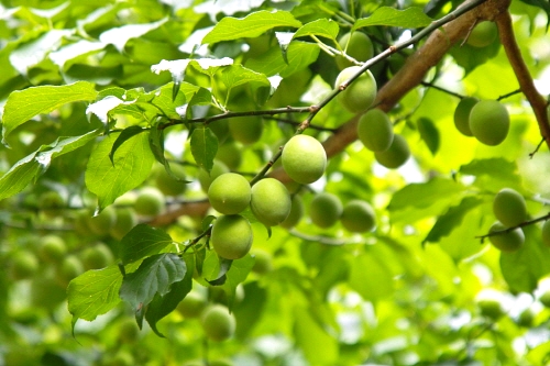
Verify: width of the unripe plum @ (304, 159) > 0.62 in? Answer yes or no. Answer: yes
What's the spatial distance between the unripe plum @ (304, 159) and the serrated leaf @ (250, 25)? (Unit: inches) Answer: 4.2 in
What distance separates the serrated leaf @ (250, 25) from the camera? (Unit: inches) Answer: 27.0 in
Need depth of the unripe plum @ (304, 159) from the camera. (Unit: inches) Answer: 25.7 in
